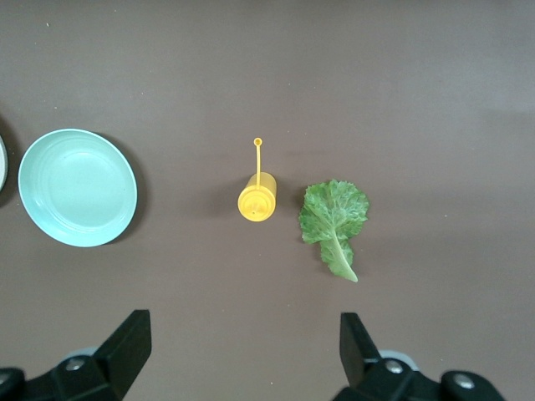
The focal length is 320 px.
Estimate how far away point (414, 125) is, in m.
0.517
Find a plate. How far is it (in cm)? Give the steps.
Position in the image: (77, 180)
Edges: (33, 143), (122, 232)
Size in pixels = √((122 - 33)² + (232 - 143)²) = 126 px
Real size ≈ 20.0 cm
Distance from the camera = focal length · real size / size in pixels = 320 · 20.0 / 126 = 50.8 cm
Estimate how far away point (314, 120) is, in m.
0.522
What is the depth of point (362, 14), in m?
0.487
